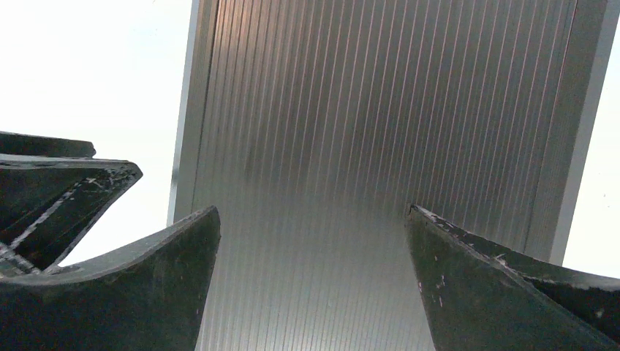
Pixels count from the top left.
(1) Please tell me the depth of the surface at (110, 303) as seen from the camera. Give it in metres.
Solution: 0.069 m.
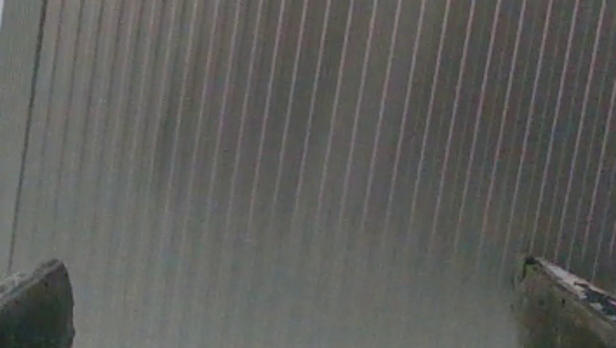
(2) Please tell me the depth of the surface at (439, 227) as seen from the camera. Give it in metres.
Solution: 0.156 m.
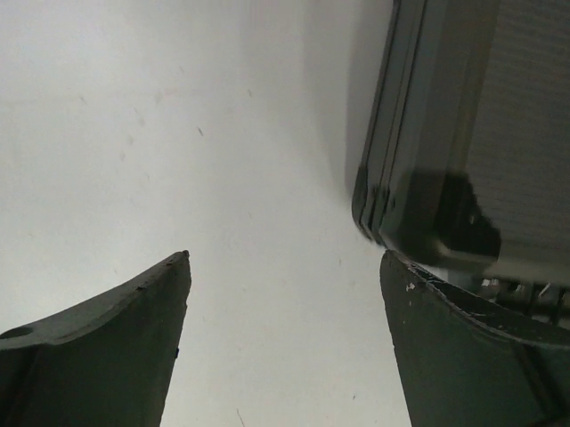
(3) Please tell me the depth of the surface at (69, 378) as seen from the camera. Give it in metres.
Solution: 0.068 m.
